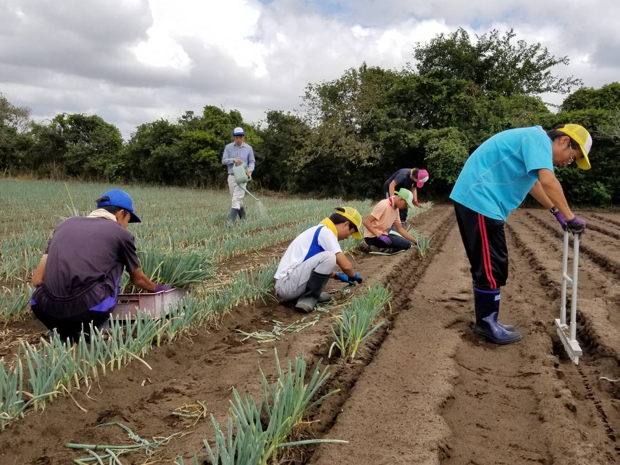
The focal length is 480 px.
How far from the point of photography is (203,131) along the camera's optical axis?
23740 millimetres

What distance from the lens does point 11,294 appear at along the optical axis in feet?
10.9

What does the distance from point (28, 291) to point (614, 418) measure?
364 cm

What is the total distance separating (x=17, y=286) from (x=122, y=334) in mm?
2148

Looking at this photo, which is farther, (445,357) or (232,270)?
(232,270)

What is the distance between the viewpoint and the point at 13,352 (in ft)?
9.38

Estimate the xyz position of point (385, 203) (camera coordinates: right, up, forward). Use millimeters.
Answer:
(974, 373, 6303)

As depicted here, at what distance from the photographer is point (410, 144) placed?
18488 millimetres

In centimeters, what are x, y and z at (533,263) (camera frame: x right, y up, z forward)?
(286, -39, 627)

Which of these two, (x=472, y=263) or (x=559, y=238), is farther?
(x=559, y=238)

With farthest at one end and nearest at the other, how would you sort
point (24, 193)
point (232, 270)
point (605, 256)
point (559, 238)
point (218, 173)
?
point (218, 173) > point (24, 193) > point (559, 238) > point (605, 256) > point (232, 270)

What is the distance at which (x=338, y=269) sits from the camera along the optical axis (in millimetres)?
5549

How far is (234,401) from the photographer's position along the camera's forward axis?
7.46 feet

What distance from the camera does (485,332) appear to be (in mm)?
3419

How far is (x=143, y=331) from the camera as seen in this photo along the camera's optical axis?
260 centimetres

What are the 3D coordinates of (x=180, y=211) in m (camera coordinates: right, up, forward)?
(-2.98, 0.47, 11.11)

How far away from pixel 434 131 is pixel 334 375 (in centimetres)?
1644

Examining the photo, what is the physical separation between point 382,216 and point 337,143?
13.9 meters

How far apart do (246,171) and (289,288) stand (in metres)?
4.27

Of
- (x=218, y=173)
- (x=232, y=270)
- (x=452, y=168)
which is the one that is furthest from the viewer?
(x=218, y=173)

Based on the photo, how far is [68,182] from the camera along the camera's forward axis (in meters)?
22.5

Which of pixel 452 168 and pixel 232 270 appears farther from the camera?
pixel 452 168

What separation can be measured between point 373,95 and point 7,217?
14.8m
